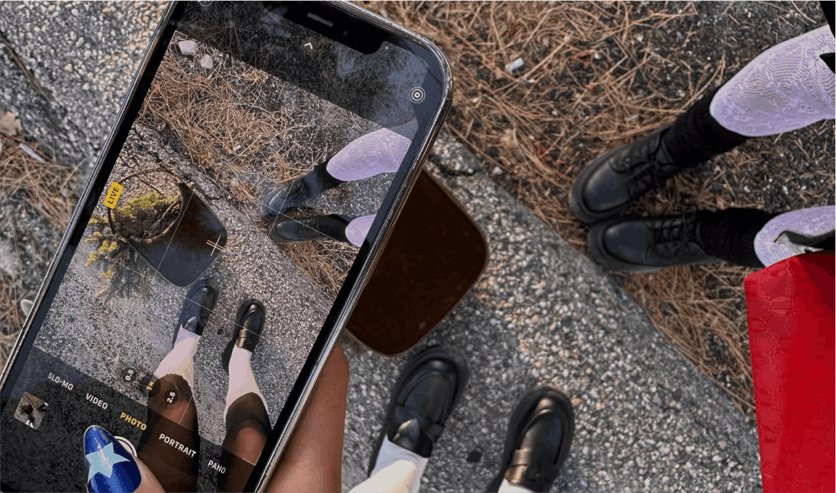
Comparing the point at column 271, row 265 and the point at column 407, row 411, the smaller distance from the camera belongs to the point at column 271, row 265.
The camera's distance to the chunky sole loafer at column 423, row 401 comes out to 0.963 m.
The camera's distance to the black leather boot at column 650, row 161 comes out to 0.911 m.
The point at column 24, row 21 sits 0.912 m from the camera.
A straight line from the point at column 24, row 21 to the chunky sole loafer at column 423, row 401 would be 0.889 m long.
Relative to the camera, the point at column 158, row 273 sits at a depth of 0.697 m.
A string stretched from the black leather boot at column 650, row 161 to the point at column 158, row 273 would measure 0.736 m.
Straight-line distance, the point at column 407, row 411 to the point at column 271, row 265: 0.409 m.
